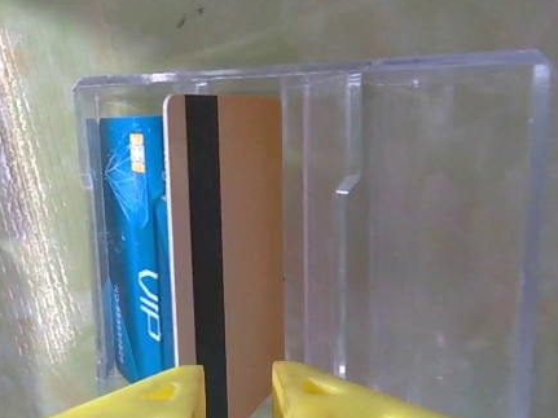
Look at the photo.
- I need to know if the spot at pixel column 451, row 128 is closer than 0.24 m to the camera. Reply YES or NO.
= YES
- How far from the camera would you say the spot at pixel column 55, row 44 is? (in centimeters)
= 16.1
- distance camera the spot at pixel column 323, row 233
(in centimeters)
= 16.7
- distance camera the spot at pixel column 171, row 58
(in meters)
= 0.160
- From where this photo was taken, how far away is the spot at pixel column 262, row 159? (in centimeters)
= 14.6
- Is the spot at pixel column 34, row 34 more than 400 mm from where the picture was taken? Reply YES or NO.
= NO
